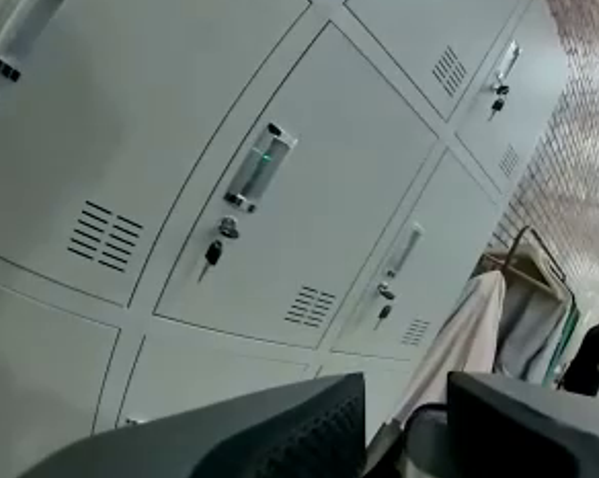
[request] How far is the point at (318, 401) from where the picture was taken?
[reply] 3.4 in
[request] Which is closer: the point at (524, 421), the point at (476, 382)?
[reply] The point at (524, 421)
[request] How far does the point at (284, 468) lie from the point of view of this shot?
[reply] 2.8 in
[request] What's the depth of the point at (265, 464) in this frame?
[reply] 2.6 in
[request] What's the depth of the point at (263, 396) in this frame?
[reply] 3.4 in
